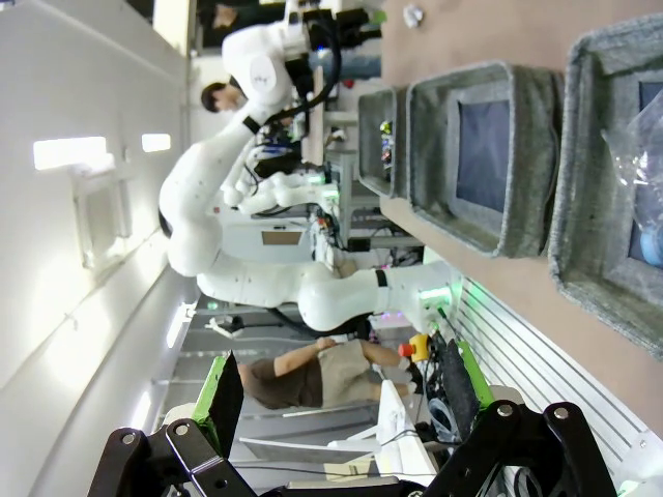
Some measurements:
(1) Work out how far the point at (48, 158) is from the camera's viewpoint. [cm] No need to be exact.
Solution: The depth is 188 cm.
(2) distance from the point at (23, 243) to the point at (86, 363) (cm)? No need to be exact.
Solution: I'd say 99 cm.
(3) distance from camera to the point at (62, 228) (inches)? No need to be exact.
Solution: About 82 in from the camera.
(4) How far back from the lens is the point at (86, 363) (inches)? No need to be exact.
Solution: Around 86 in.
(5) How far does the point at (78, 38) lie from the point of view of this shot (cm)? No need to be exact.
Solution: Somewhere near 207 cm.
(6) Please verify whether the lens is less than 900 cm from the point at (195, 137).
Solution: Yes.
